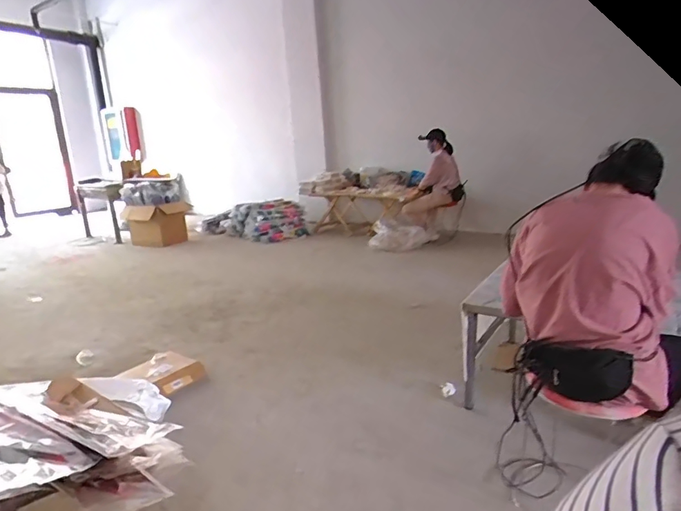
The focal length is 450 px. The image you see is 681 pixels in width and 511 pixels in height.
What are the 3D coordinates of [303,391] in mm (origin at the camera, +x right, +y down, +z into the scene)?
(-157, 577, 1915)

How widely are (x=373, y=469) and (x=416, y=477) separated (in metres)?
0.14

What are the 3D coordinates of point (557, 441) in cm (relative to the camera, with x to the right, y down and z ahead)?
(78.1, 66.9, 162.1)

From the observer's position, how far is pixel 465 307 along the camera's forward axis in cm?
171.2

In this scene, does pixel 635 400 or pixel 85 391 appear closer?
pixel 635 400

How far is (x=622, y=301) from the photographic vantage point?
106.2cm

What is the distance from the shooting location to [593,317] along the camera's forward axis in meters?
1.07

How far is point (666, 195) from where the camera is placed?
4.161 feet

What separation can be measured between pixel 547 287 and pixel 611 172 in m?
0.43

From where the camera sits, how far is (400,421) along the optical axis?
68.46 inches

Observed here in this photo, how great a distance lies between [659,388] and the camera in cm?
108.9

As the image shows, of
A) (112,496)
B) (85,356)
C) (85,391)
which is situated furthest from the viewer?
(85,356)

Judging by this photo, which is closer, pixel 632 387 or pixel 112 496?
pixel 112 496

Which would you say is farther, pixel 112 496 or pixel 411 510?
pixel 411 510

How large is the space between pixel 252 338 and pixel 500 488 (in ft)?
4.89

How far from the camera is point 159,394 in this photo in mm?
1930

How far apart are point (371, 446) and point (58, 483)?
105.5cm

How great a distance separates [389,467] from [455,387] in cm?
57.8

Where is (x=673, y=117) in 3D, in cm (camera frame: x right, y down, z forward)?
(76.2, -31.5, 103.0)

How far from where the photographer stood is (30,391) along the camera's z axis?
124.1cm

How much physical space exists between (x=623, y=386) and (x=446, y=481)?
2.170 ft

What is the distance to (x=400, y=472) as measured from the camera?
1.47 m

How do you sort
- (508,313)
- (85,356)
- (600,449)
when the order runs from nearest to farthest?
(508,313) → (600,449) → (85,356)
